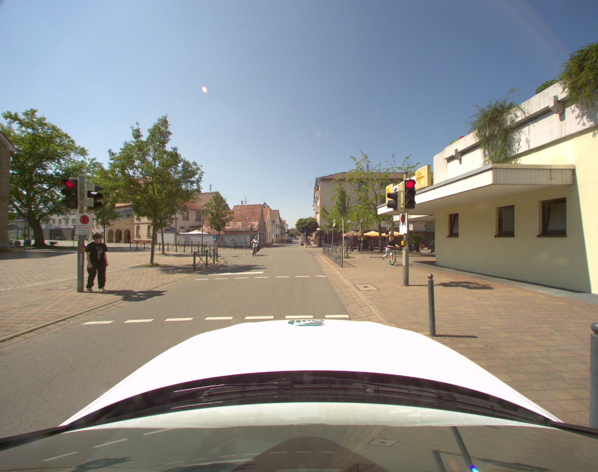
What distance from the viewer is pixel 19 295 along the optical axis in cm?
593

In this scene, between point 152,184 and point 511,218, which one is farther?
point 152,184

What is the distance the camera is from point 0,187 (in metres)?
20.8

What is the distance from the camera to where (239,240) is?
3410 centimetres

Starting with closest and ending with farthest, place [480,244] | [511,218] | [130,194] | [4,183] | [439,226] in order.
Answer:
[511,218] < [480,244] < [439,226] < [130,194] < [4,183]

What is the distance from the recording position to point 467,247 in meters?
8.86

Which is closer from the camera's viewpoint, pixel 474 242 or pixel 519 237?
pixel 519 237

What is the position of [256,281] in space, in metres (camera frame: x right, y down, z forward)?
(-1.56, 1.55, 7.44)

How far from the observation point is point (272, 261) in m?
14.5

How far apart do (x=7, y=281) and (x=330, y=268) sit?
11699mm

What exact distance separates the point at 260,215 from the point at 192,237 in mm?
11758

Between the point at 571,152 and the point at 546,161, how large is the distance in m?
0.58

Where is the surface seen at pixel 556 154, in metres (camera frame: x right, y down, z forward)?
(6.73, -2.10, 5.95)

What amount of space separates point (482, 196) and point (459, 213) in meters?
1.93

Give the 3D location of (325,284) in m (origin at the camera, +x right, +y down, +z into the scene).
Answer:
(0.70, 1.51, 6.95)

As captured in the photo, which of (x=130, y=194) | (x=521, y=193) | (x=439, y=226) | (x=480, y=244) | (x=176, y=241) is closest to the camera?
(x=521, y=193)

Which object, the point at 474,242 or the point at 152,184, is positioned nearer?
the point at 474,242

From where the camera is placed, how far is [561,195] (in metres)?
5.81

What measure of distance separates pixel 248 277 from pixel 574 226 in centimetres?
935

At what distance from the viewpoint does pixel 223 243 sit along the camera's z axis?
34827mm

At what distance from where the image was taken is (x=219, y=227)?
3346 cm

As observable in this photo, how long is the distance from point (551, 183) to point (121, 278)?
13.7 meters

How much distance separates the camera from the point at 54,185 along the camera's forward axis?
27.0 m
